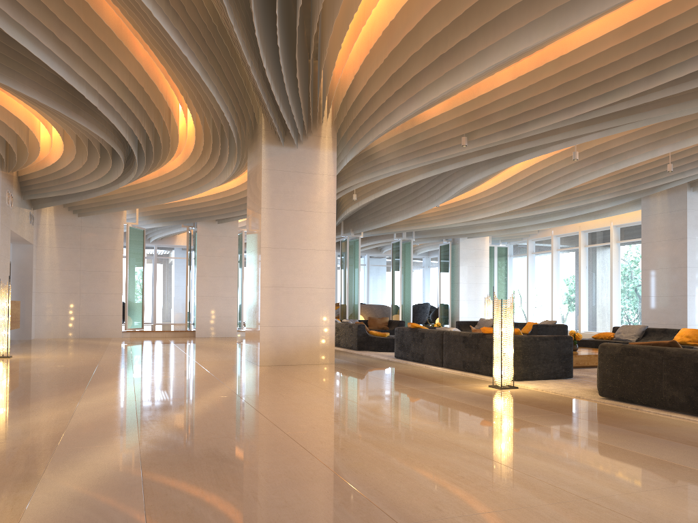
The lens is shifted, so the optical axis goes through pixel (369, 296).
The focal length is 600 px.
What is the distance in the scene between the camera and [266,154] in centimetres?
962

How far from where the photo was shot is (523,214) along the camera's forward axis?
16715 mm

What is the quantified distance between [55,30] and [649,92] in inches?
265

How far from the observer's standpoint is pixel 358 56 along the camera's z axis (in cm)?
757

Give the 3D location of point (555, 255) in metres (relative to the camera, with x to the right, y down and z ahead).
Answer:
(6.40, -1.43, 20.87)

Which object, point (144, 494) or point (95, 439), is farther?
point (95, 439)

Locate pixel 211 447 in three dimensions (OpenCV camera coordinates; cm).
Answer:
(-104, 99, 397)

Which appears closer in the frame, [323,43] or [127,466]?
[127,466]

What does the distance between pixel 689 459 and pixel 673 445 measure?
409 millimetres

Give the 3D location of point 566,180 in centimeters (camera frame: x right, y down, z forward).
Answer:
(408, -241, 1258)

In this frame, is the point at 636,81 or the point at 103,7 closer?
the point at 103,7

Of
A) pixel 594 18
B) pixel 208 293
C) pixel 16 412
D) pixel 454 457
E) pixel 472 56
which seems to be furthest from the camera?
pixel 208 293

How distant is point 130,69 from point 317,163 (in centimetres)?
328

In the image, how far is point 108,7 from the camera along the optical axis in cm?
646

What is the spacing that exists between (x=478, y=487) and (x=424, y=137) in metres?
7.87

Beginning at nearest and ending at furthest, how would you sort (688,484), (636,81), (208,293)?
(688,484) < (636,81) < (208,293)

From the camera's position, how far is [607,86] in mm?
7364

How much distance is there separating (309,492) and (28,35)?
224 inches

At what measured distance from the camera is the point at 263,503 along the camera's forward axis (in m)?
2.83

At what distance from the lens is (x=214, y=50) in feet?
22.2

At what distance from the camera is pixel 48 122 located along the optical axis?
418 inches

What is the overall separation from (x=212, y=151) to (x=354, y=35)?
582 centimetres

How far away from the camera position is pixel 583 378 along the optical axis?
7972 mm
